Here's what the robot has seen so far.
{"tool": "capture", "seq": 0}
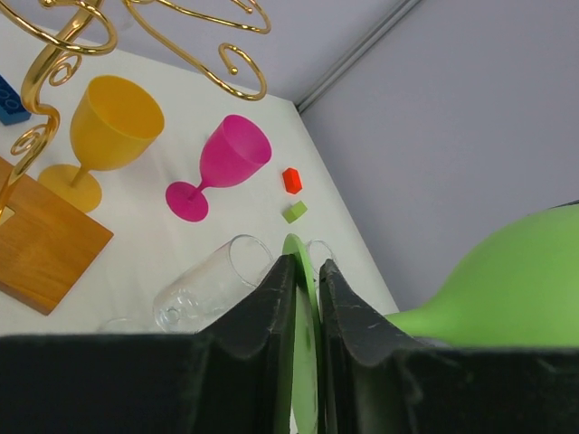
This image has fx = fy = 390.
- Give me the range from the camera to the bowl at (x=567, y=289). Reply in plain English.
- From the viewpoint of this photo, the bowl at (x=567, y=289) is 13.1 cm away.
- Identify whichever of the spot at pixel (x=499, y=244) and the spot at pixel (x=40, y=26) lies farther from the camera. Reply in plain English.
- Depth comparison of the spot at pixel (x=499, y=244) and the spot at pixel (x=40, y=26): the farther is the spot at pixel (x=40, y=26).
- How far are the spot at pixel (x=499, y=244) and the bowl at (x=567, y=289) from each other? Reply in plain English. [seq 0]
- The vector from the spot at pixel (x=499, y=244) to the bowl at (x=567, y=289) has a length of 2.8 cm.
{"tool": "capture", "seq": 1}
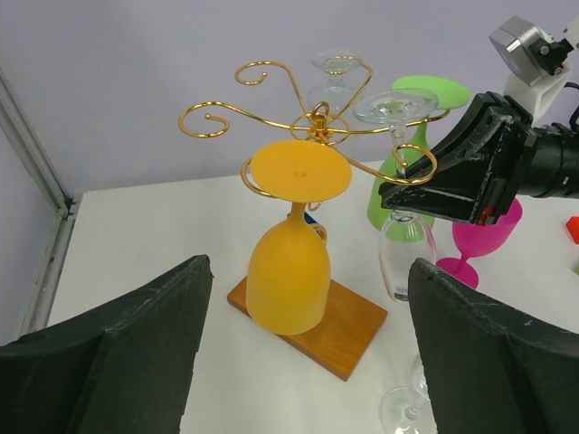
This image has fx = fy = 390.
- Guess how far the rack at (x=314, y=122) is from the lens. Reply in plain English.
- The photo places the rack at (x=314, y=122) at a depth of 36.5 cm.
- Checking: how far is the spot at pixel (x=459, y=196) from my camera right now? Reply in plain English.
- Looking through the camera, the spot at pixel (x=459, y=196) is about 33.1 cm away.
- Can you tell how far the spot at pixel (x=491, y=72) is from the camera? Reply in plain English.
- From the viewpoint of this photo, the spot at pixel (x=491, y=72) is 76.7 cm away.
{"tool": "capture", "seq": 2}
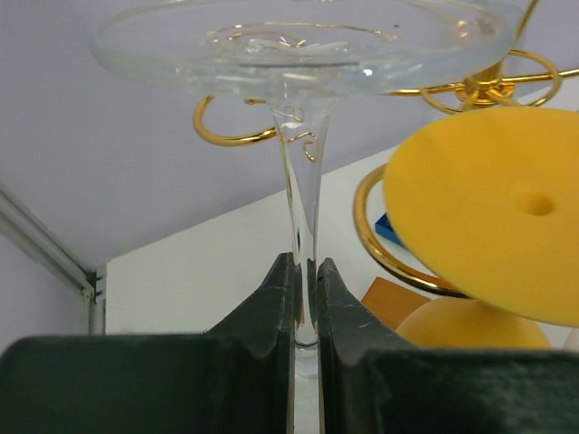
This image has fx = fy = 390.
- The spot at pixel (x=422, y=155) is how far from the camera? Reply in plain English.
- The estimated depth of the spot at pixel (x=422, y=155) from the camera is 10.7 cm.
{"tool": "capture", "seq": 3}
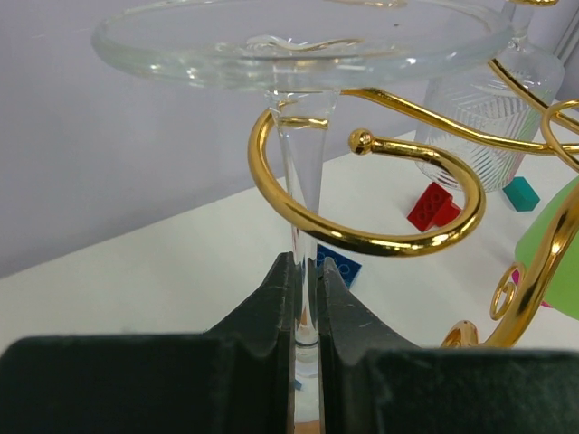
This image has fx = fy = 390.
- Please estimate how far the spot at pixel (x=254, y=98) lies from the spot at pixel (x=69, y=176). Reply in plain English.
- In the real scene, the spot at pixel (x=254, y=98) and the spot at pixel (x=69, y=176) are separated by 22.7 cm, point to point.
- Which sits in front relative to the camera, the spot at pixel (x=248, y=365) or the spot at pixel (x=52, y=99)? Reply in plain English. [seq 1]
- Out of the spot at pixel (x=248, y=365) and the spot at pixel (x=52, y=99), closest to the camera is the spot at pixel (x=248, y=365).
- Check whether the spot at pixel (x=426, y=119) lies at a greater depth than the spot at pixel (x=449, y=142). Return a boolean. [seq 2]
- true
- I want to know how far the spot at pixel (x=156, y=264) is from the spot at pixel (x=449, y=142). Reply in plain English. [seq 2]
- The vector from the spot at pixel (x=156, y=264) to the spot at pixel (x=449, y=142) has a length of 54.1 cm.
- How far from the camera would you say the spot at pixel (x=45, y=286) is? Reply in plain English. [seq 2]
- Looking through the camera, the spot at pixel (x=45, y=286) is about 54.9 cm away.
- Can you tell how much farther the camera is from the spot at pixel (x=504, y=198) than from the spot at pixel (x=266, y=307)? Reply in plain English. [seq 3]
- The spot at pixel (x=504, y=198) is more remote from the camera than the spot at pixel (x=266, y=307) by 48.8 cm.
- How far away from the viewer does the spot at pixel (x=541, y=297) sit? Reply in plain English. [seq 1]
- From the lens, the spot at pixel (x=541, y=297) is about 61.2 cm away.
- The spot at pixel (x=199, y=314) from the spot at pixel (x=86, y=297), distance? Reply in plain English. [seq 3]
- From the spot at pixel (x=199, y=314) to the spot at pixel (x=86, y=297) it is 12.5 cm.
